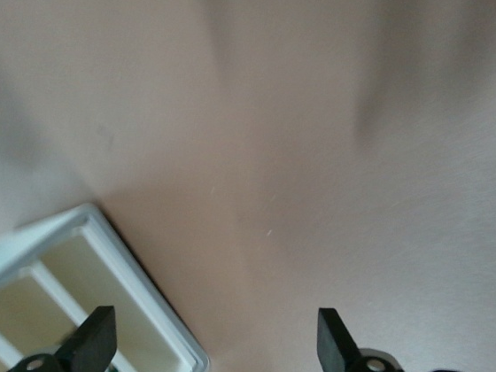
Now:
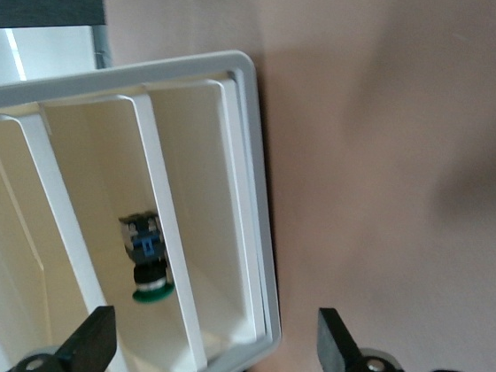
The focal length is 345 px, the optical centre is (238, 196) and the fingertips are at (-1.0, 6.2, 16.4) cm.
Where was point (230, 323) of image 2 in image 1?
[171, 371]
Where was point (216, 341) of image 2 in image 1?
out of view
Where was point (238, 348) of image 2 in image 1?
out of view
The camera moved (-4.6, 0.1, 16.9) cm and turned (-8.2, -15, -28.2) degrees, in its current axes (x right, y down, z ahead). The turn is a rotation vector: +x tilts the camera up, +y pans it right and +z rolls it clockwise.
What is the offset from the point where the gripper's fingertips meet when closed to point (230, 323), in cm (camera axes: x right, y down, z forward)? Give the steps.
In image 1: (171, 371)
Lens distortion: small
Corrected for the turn = (171, 371) rotated by (8.2, 15, 28.2) degrees = (203, 283)
Disparity in y = 283 − 323 = -40 px
Pixels from centre = 283 − 196 = 87 px
Depth = (focal length × move down − pixels from centre × move ahead) ÷ disparity = (345 × 0.1 − 87 × 16.9) ÷ (-40) = (34.5 − 1470.3) ÷ (-40) = -1435.8 ÷ (-40) = 35.9 cm
Right of the camera = (x − centre x) × depth ÷ focal length = (230 − 238) × 35.9 ÷ 345 = -0.8 cm
Down from the camera = (y − centre y) × depth ÷ focal length = (323 − 196) × 35.9 ÷ 345 = 13.2 cm
Offset = (right, down, depth) − fingertips = (-0.8, 13.2, 35.9) − (-1.0, 6.2, 16.4) = (0.2, 7.0, 19.5) cm
If I closed now, would that point be between the fingertips? no
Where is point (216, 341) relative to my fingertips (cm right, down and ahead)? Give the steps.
In image 1: out of view, so can't triangulate
Depth ≈ 34.9 cm
Right of the camera = (x − centre x) × depth ÷ focal length = (216 − 238) × 34.9 ÷ 345 = -2.2 cm
Down from the camera = (y − centre y) × depth ÷ focal length = (341 − 196) × 34.9 ÷ 345 = 14.7 cm
Offset = (right, down, depth) − fingertips = (-2.2, 14.7, 34.9) − (-1.0, 6.2, 16.4) = (-1.2, 8.5, 18.5) cm
If I closed now, would that point be between the fingertips? no
